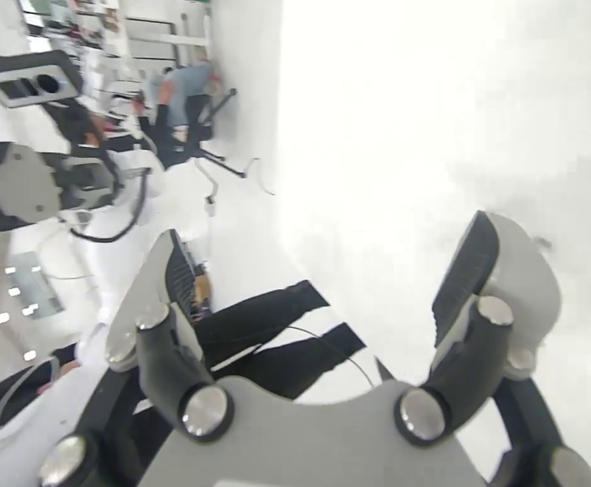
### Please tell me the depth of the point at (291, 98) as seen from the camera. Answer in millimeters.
449 mm

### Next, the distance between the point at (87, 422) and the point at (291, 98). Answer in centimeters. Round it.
47 cm

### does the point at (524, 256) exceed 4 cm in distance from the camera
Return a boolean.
true

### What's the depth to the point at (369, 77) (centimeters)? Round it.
31 cm

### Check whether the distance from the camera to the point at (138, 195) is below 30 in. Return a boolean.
true

